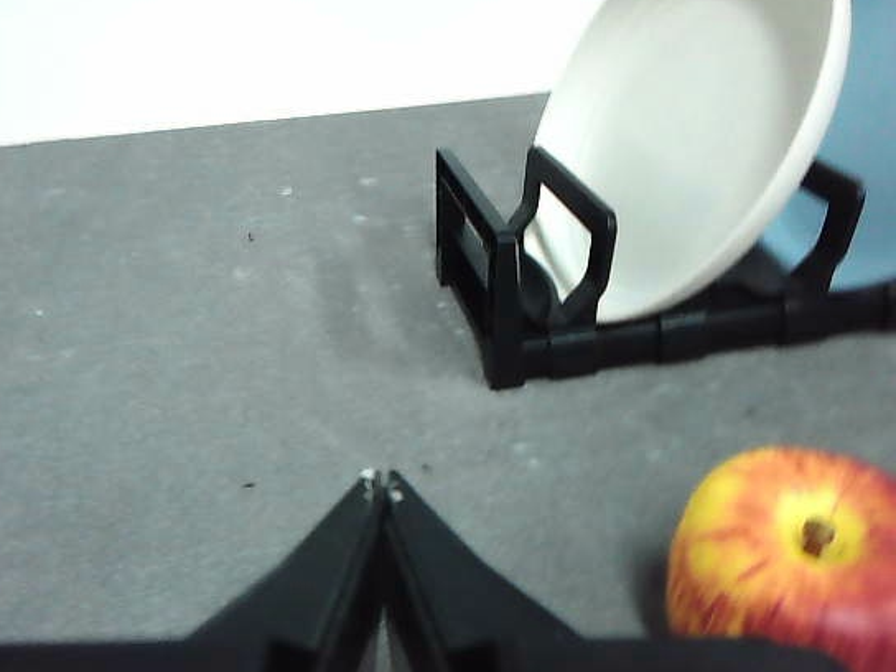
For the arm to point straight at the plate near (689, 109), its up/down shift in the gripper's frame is 5.1 cm up.
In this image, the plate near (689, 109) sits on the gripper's right.
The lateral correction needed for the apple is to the right.
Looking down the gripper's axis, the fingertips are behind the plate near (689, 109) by 27.8 cm.
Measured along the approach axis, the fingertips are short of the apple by 4.4 cm.
